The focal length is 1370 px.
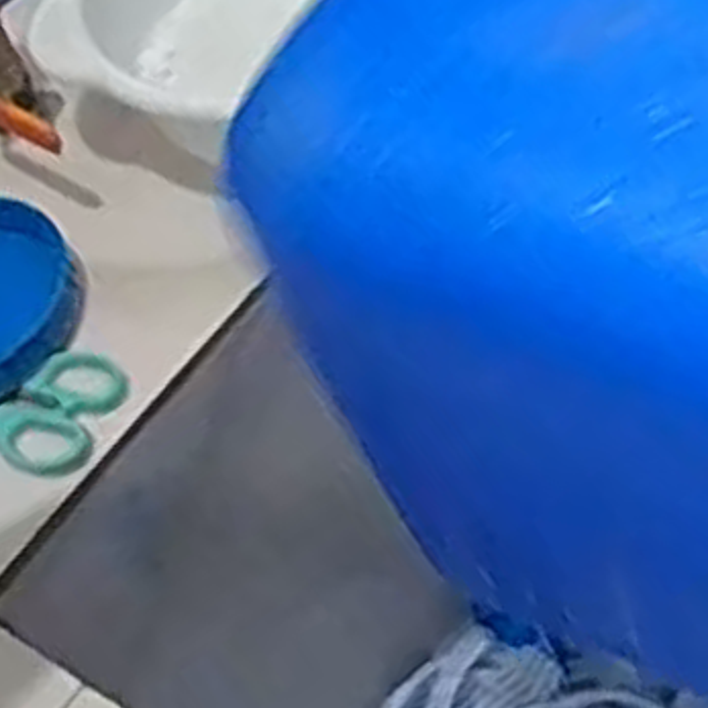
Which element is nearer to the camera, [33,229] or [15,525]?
[15,525]

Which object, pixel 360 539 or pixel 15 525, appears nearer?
pixel 15 525

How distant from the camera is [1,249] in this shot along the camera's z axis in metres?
0.690

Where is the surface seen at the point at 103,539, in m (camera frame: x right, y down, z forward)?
(-0.115, 0.086, 0.656)

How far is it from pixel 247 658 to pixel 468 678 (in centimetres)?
18.2

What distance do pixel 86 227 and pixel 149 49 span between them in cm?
11.1

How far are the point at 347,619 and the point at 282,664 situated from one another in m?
0.056

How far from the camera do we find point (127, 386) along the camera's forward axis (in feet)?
2.125

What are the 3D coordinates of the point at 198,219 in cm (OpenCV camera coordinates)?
(-7.6, -6.7, 69.4)

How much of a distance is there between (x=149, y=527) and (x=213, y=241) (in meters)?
0.143

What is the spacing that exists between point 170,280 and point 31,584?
0.511ft

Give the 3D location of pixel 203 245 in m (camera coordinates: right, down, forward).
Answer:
(-0.074, -0.054, 0.687)

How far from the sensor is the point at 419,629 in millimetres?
938

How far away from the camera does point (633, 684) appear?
2.961 feet

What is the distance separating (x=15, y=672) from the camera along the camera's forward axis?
0.577 m

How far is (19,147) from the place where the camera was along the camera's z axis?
0.740 meters

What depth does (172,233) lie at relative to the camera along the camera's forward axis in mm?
695

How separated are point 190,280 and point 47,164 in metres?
0.117

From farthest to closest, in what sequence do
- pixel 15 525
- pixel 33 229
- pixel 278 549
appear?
pixel 278 549
pixel 33 229
pixel 15 525

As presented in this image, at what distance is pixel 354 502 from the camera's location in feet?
2.705

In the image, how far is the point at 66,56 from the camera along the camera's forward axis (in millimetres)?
659

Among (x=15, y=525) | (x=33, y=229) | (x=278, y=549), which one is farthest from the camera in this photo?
(x=278, y=549)
